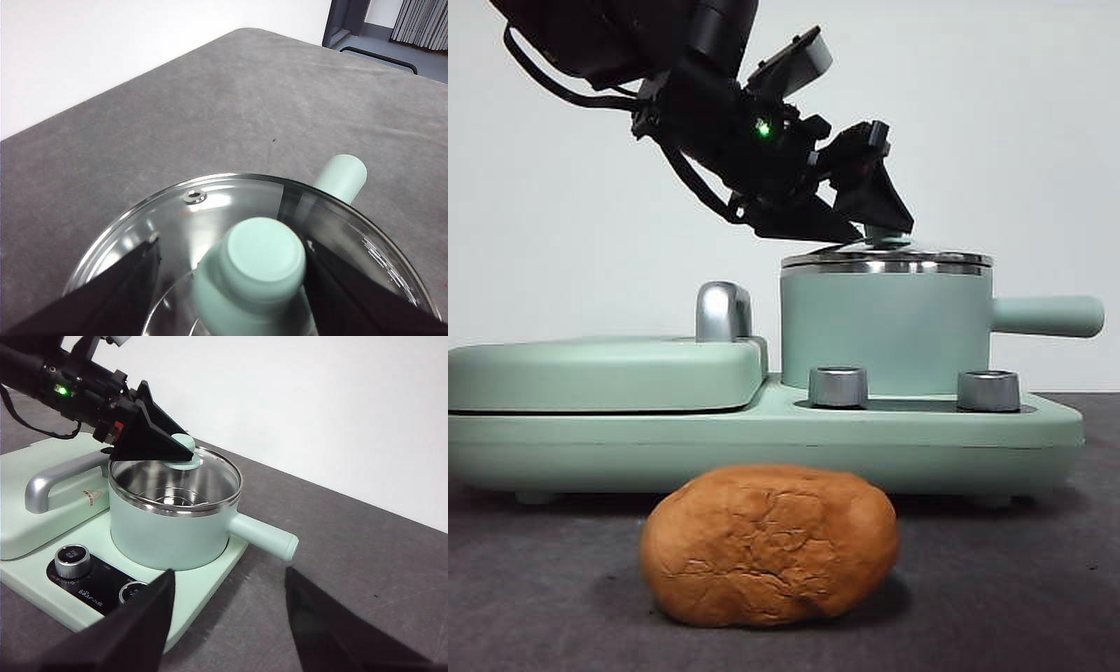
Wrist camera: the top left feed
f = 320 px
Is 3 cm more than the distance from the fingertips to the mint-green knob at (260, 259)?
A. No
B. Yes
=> B.
